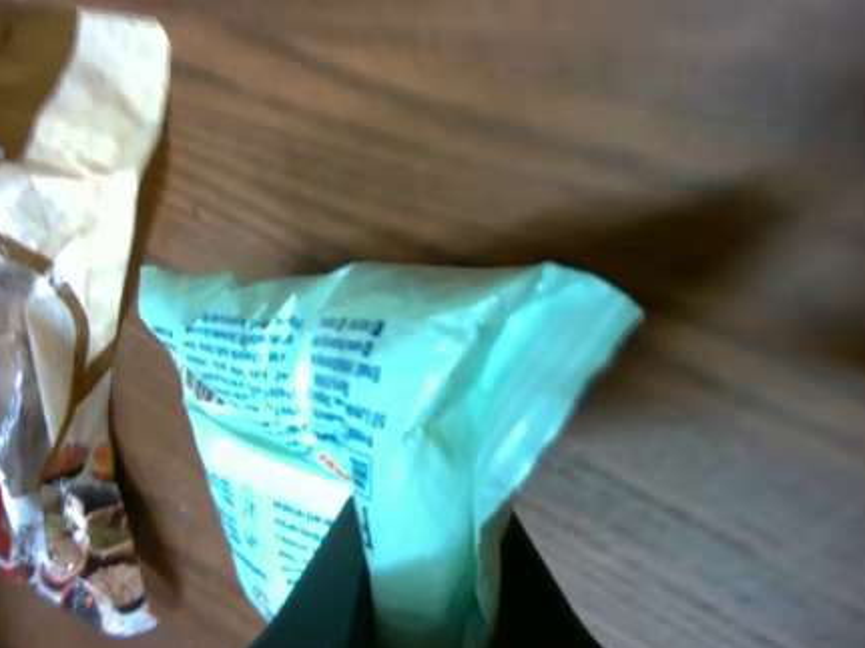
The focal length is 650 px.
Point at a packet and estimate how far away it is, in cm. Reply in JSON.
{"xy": [15, 95], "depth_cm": 20.6}
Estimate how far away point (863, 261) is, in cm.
10.2
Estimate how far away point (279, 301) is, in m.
0.105
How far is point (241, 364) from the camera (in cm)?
10.8
